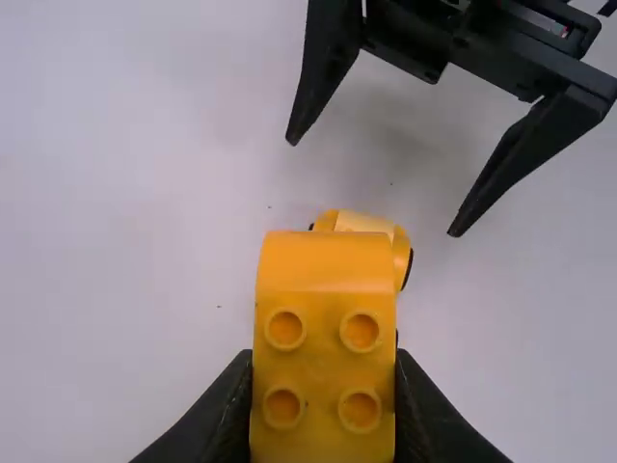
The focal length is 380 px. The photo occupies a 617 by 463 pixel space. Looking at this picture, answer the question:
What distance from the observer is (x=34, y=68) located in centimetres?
29.0

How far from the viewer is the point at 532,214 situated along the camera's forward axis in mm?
253

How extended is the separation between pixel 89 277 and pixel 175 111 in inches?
5.21

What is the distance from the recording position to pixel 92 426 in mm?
197

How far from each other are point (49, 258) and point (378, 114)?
242 mm

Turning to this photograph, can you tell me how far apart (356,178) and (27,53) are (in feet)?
0.918

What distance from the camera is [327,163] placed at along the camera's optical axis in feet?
0.865

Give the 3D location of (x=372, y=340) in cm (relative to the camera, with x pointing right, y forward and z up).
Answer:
(1.3, 8.5, -2.4)

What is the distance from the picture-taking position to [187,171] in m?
0.259

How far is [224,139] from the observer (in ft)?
0.884

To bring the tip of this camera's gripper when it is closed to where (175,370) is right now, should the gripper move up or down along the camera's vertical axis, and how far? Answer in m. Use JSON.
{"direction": "down", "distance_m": 0.041}

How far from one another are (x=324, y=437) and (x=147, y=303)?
0.174m

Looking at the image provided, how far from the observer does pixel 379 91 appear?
0.290 metres

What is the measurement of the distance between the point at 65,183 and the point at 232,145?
0.379 feet

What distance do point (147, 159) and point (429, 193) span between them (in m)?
0.196

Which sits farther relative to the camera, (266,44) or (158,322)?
(266,44)

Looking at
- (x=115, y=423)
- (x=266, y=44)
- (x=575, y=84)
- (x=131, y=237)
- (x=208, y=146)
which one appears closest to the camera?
(x=575, y=84)

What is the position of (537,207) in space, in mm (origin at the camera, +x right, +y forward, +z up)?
(151, 255, 19)

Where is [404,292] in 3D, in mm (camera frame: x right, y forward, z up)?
(54, 230, -35)

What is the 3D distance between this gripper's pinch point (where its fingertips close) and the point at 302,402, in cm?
1.3

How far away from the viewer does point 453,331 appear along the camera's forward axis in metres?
0.222

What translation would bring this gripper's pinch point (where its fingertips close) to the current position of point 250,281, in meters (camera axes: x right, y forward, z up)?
(-0.041, 0.135, 0.006)

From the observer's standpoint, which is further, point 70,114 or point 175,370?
point 70,114

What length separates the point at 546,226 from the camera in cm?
25.0

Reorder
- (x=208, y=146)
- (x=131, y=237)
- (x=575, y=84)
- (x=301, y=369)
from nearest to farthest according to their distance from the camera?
1. (x=301, y=369)
2. (x=575, y=84)
3. (x=131, y=237)
4. (x=208, y=146)

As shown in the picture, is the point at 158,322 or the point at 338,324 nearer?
the point at 338,324

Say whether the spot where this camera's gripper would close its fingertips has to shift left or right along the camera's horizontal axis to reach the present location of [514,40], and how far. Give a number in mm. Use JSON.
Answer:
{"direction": "right", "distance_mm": 81}
